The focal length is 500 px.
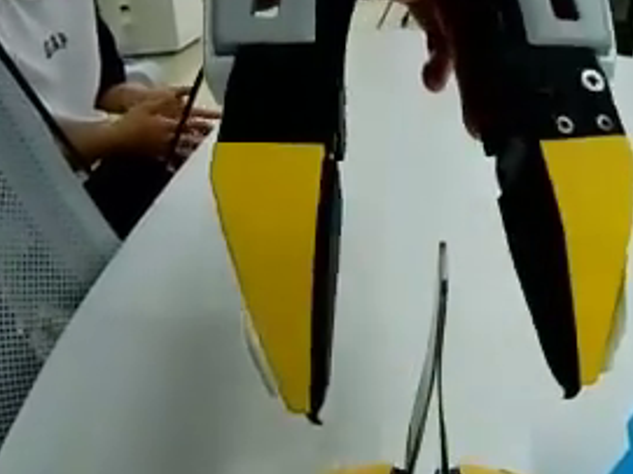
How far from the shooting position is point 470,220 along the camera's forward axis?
29.1 cm

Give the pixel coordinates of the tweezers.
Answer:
(428, 363)

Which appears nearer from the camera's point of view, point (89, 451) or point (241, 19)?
point (241, 19)

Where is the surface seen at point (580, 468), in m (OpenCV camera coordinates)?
(0.100, 0.094, 0.160)

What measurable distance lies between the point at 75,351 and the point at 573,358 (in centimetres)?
23.7

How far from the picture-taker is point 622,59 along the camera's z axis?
55.4 centimetres

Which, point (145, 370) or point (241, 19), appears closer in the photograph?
point (241, 19)

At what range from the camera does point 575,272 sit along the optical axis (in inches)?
3.20

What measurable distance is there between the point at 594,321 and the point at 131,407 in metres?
0.197

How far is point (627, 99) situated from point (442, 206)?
0.312m

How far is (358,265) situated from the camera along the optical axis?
26.9cm

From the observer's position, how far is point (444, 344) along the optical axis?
0.219 m

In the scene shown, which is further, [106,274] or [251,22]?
[106,274]

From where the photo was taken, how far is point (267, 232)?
0.088 m

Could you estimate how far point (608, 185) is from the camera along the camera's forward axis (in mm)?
82

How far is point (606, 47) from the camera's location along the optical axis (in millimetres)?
88

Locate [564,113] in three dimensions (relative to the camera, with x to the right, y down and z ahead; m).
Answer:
(0.047, -0.025, 0.085)

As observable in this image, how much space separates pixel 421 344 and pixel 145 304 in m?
0.148
